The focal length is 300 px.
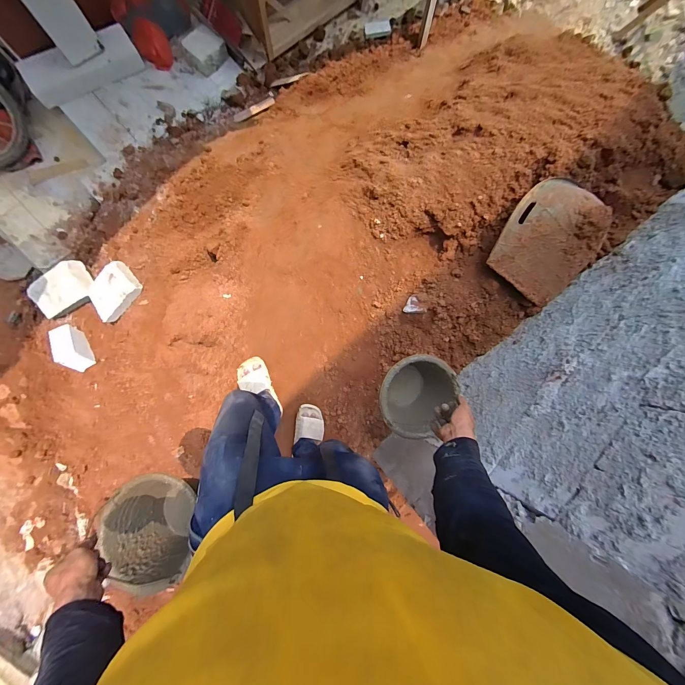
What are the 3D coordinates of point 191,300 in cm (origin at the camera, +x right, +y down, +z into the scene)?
(-68.9, -19.2, 135.5)

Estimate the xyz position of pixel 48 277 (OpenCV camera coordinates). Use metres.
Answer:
(-1.662, -0.369, 1.675)

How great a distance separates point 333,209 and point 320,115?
0.83 m

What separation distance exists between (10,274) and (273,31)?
7.556ft

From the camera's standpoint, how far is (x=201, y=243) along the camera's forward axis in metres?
1.43

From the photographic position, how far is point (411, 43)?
203.2 cm

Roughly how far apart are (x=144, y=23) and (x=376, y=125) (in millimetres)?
1487

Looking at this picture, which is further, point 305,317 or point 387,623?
point 305,317

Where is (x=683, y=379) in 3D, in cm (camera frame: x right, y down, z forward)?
(68.4, 7.4, 59.4)

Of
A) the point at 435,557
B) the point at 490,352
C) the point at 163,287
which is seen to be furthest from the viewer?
the point at 163,287

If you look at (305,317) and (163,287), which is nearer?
(305,317)

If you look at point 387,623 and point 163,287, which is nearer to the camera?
point 387,623

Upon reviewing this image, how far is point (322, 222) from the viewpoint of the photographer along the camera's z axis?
4.282ft

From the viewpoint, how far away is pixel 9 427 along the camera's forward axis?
1.83 meters

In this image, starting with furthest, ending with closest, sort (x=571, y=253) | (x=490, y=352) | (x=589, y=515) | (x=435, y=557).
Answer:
1. (x=490, y=352)
2. (x=571, y=253)
3. (x=589, y=515)
4. (x=435, y=557)

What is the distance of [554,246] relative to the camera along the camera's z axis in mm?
1087

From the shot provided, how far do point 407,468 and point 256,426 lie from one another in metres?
0.64

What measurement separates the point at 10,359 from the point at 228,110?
2.02m

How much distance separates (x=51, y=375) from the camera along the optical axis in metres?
1.80

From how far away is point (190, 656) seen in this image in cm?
18.6

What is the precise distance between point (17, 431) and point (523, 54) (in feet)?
12.59

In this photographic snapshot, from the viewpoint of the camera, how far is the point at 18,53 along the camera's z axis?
5.437 ft

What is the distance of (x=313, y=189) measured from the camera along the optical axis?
1.42 meters
